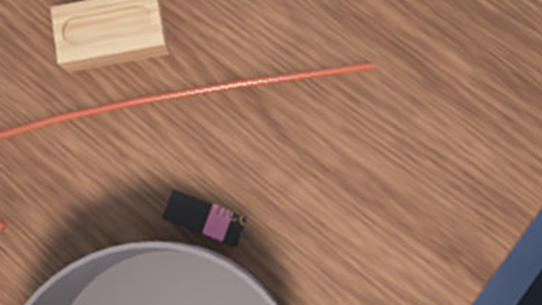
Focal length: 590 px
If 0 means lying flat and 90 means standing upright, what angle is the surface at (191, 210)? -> 0°
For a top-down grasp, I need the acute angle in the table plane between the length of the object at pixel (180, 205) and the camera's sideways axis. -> 20°
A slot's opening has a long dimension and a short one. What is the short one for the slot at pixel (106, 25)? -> 0.020 meters
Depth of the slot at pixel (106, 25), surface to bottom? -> 0.005 meters
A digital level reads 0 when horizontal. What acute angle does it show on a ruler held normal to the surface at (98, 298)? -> 90°
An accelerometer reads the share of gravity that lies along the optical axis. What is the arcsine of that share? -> 83°
